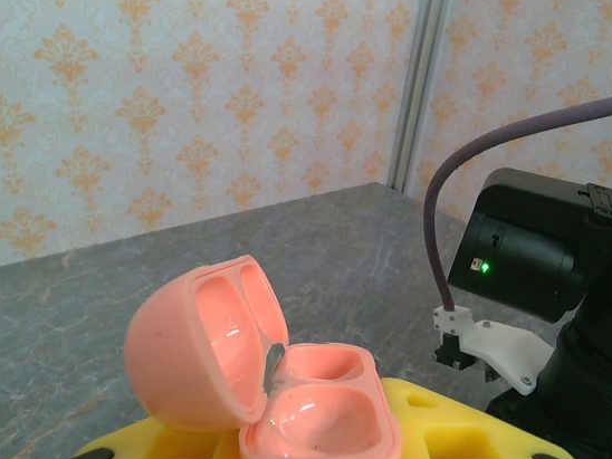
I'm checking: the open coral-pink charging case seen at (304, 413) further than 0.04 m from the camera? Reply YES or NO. YES
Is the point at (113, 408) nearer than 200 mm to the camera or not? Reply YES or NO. NO
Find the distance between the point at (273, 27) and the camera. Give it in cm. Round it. about 59 cm
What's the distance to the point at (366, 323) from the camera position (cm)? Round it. about 46 cm
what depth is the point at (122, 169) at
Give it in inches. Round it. about 21 in
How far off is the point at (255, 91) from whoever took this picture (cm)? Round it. about 62 cm
